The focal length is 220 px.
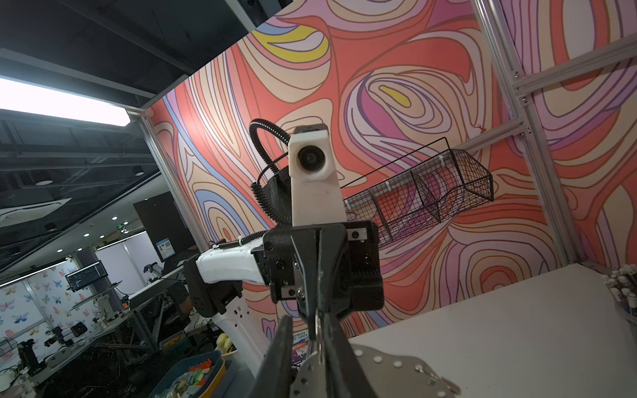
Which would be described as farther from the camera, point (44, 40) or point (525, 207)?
point (44, 40)

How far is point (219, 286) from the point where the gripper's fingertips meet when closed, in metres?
0.43

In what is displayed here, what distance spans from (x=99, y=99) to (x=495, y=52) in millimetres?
1059

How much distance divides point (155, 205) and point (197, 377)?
578 mm

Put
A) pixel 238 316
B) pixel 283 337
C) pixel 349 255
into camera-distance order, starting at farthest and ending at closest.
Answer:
pixel 238 316
pixel 349 255
pixel 283 337

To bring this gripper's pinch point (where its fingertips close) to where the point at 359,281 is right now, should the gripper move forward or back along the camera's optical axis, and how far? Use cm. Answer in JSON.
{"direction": "forward", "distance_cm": 9.9}

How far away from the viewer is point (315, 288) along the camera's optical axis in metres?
0.13

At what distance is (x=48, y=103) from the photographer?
51.2 cm

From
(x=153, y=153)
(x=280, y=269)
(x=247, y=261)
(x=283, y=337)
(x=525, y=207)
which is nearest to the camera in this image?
(x=283, y=337)

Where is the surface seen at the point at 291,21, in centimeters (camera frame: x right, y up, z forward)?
(-4.7, 48.8, 65.6)

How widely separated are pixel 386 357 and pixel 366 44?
0.73 metres

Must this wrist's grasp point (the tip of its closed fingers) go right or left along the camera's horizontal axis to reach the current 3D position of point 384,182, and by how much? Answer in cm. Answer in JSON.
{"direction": "right", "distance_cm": 22.7}

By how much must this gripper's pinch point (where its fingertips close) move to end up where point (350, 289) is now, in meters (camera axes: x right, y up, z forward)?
(0.034, -0.018, 0.086)

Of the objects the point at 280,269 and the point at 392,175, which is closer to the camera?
the point at 280,269

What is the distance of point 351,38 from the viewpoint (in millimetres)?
638

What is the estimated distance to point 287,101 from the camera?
0.69 metres

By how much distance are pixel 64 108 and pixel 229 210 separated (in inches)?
18.27

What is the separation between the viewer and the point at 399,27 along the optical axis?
0.61m

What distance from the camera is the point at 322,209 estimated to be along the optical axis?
20.4cm

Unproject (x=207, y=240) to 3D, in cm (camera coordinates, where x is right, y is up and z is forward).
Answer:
(-36.0, -14.1, 80.1)

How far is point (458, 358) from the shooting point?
0.50 metres

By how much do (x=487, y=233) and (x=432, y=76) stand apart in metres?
0.46

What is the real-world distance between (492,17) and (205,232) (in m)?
1.02

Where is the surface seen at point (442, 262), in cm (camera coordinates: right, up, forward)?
(42.6, -18.6, 70.0)

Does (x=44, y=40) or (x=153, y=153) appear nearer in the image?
(x=153, y=153)

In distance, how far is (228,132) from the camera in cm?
73.7

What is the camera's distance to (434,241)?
694 mm
